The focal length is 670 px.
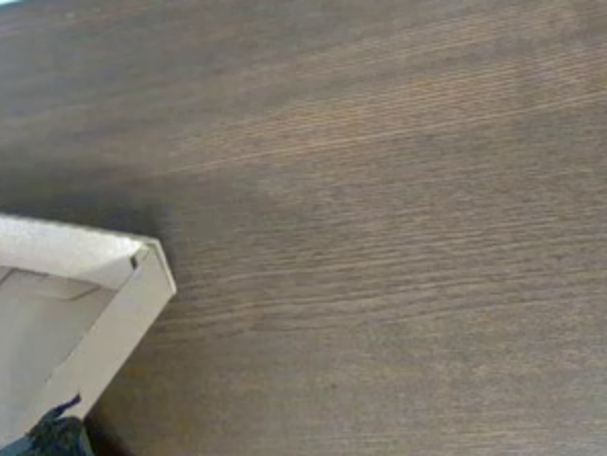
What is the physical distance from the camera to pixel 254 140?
0.421m

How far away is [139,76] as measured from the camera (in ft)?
1.515

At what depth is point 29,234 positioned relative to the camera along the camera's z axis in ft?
1.392

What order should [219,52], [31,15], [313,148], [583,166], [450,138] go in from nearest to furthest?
1. [583,166]
2. [450,138]
3. [313,148]
4. [219,52]
5. [31,15]

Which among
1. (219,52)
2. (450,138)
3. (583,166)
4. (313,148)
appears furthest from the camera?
(219,52)

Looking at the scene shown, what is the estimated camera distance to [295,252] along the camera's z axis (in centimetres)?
39.7

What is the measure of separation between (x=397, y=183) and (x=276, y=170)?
7.6 cm

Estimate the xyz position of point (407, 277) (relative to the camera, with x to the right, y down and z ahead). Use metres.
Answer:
(0.059, 0.027, 0.368)

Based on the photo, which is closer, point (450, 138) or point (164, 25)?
point (450, 138)

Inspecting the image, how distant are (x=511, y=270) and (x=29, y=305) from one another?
0.272 meters

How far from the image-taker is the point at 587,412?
1.049ft

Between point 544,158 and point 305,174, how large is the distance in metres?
0.141

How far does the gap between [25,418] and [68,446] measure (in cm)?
26.3

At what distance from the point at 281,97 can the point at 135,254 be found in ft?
0.415

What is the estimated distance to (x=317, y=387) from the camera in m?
0.378

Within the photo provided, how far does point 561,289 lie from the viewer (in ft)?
1.098

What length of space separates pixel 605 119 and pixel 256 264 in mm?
217

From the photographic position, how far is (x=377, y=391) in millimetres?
364

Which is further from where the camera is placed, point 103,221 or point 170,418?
point 103,221

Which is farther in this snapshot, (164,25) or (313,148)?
(164,25)

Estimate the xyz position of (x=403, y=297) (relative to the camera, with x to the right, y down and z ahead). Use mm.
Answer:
(56, 39, 367)

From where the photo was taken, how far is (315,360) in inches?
15.00

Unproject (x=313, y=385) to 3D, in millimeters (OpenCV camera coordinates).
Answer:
(7, 88, 379)
